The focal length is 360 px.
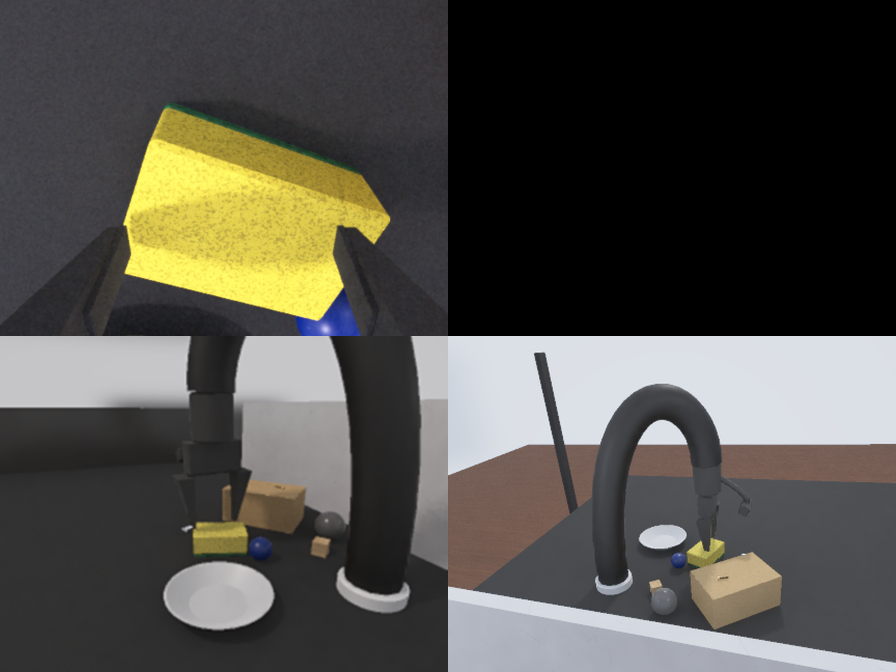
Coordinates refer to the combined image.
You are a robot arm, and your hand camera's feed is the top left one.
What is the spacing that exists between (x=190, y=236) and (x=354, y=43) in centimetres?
9.9

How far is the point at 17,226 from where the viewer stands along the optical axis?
0.605 ft

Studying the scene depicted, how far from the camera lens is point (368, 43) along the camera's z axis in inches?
5.56

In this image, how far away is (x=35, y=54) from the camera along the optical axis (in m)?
0.144

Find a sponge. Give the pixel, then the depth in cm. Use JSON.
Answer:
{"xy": [243, 214], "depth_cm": 13.2}

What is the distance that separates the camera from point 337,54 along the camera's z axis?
5.64 inches

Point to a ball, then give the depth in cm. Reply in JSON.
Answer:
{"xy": [333, 330], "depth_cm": 16.9}

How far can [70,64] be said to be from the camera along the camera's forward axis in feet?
0.479

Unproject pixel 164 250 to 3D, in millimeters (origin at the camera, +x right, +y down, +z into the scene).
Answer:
(-22, 31, 140)

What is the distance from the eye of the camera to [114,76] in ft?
0.486

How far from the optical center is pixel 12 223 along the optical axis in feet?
0.602

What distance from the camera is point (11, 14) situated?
0.450 feet

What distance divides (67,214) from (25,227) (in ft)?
0.075

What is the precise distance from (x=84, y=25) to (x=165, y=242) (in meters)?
0.087

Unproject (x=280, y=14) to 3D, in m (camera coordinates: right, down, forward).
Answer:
(0.021, -0.059, 0.136)

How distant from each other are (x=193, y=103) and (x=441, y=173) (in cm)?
12.3
